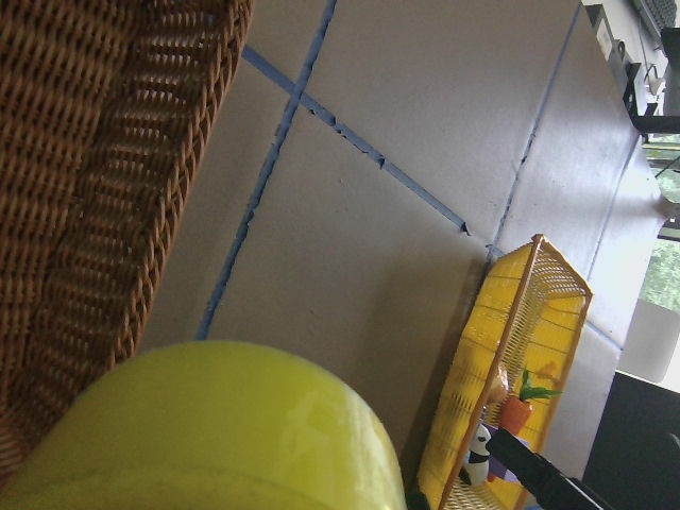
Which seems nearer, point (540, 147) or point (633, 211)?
point (540, 147)

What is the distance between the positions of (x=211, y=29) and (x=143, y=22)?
0.05m

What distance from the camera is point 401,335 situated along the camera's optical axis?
0.59 meters

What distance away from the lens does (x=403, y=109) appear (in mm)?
509

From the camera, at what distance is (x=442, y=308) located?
2.103 feet

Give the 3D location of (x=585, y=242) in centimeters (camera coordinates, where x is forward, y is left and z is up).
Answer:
(95.5, -47.4, 2.9)

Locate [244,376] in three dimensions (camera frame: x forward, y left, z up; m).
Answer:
(0.124, 0.024, -0.030)

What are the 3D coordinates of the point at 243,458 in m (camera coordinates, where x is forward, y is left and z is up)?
(0.103, 0.020, -0.042)

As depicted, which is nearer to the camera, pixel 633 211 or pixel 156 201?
pixel 156 201

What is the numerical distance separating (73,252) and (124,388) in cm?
21.3

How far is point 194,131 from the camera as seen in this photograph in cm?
28.6

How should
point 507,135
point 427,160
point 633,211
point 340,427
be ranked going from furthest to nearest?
point 633,211 → point 507,135 → point 427,160 → point 340,427

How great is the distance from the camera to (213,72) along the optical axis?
11.22 inches

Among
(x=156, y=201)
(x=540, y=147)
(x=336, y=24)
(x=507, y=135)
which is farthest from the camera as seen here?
(x=540, y=147)

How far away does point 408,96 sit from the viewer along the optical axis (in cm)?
51.0

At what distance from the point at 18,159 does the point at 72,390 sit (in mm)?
136

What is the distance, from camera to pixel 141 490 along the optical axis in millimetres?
94

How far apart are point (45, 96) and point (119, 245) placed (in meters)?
0.10

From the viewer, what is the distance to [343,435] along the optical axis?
0.12m

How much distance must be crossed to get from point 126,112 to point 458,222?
16.94 inches

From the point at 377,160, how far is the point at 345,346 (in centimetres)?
19.6

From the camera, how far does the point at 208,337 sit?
40.2cm

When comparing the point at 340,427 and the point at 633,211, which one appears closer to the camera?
the point at 340,427
